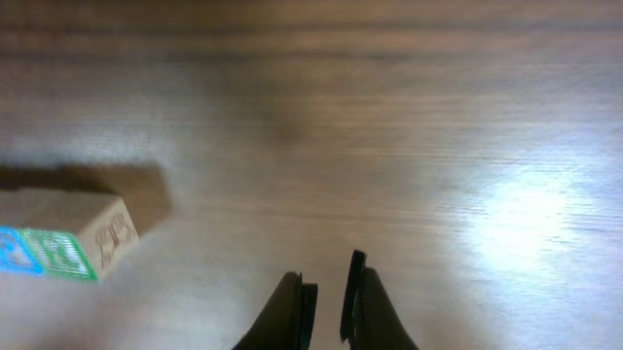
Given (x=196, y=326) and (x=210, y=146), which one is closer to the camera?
(x=210, y=146)

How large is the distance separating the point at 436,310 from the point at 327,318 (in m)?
0.126

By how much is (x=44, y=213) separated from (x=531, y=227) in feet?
0.711

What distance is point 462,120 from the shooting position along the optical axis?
0.368 feet

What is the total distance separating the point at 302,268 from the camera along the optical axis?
0.165 meters

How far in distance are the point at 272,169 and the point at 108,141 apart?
77 mm

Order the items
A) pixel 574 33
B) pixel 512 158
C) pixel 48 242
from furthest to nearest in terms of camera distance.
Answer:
1. pixel 48 242
2. pixel 512 158
3. pixel 574 33

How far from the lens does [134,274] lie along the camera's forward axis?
7.54 inches

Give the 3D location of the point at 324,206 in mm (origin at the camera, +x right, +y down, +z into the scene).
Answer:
(7, 15, 142)

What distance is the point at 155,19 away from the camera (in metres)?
0.112

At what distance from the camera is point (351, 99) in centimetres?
11.5

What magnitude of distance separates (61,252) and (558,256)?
0.219m

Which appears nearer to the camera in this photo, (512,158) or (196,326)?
(512,158)

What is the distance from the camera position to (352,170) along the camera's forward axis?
13.0 cm

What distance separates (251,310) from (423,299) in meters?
0.100

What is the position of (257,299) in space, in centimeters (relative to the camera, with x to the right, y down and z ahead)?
(-3.0, 7.4, 18.4)

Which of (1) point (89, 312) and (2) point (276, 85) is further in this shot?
(1) point (89, 312)

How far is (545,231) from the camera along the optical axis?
0.130 metres

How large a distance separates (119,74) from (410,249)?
0.145 meters

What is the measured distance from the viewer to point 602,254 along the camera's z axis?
131 millimetres

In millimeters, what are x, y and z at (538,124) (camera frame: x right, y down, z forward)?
(80, -17, 109)

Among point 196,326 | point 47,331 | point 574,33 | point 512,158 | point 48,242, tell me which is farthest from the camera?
point 47,331

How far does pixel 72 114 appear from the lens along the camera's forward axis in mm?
139
